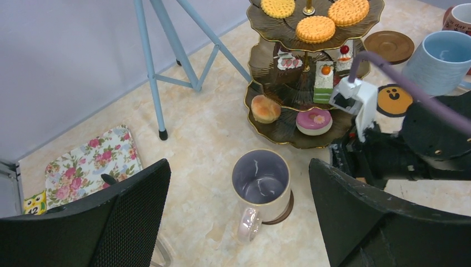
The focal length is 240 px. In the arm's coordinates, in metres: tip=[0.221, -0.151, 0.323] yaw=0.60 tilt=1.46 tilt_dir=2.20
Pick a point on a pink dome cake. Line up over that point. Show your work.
Pink dome cake: at (312, 119)
Spot straight below the gripper: (274, 245)
Gap right in the image ~ 0.092 m
Gap up in the image ~ 0.210 m
Image right, in the arm's axes = (cos(yaw), sin(yaw)) = (cos(0.60), sin(0.60)) = (0.825, 0.565)
Image up, in the arm's axes = (-sin(yaw), cos(yaw)) = (-0.565, 0.825)
Move = gap right * image right + gap up * image up = 0.092 * (0.825, 0.565) + 0.210 * (-0.565, 0.825) = (-0.043, 0.225) m
Goal = tip + move = (0.221, -0.151) + (-0.043, 0.225) = (0.178, 0.074) m
Length of the move = sqrt((-0.043)**2 + 0.225**2) = 0.229 m
Lined up before the move (within 0.02 m)? 0.229 >= 0.02, so no
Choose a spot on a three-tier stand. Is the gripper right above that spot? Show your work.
Three-tier stand: at (291, 94)
Spot straight below the gripper: (274, 245)
Gap right in the image ~ 0.054 m
Gap up in the image ~ 0.209 m
Image right, in the arm's axes = (cos(yaw), sin(yaw)) = (cos(0.60), sin(0.60)) = (0.825, 0.565)
Image up, in the arm's axes = (-sin(yaw), cos(yaw)) = (-0.565, 0.825)
Move = gap right * image right + gap up * image up = 0.054 * (0.825, 0.565) + 0.209 * (-0.565, 0.825) = (-0.074, 0.203) m
Goal = tip + move = (0.221, -0.151) + (-0.074, 0.203) = (0.147, 0.052) m
Length of the move = sqrt((-0.074)**2 + 0.203**2) = 0.216 m
Lined up (within 0.02 m)? 0.216 >= 0.02, so no
